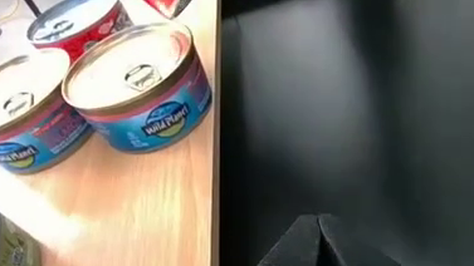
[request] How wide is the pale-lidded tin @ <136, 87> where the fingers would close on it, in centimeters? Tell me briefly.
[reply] For the pale-lidded tin @ <136, 87>, the width is 7.4 centimeters.
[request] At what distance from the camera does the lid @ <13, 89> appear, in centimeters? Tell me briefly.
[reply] The range from the camera to the lid @ <13, 89> is 26.0 centimeters.
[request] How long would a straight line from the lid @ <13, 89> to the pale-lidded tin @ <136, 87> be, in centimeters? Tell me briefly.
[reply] The distance separating the lid @ <13, 89> and the pale-lidded tin @ <136, 87> is roughly 10.0 centimeters.
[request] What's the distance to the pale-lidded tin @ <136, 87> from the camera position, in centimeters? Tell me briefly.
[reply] From the lens, the pale-lidded tin @ <136, 87> is about 22.4 centimeters away.
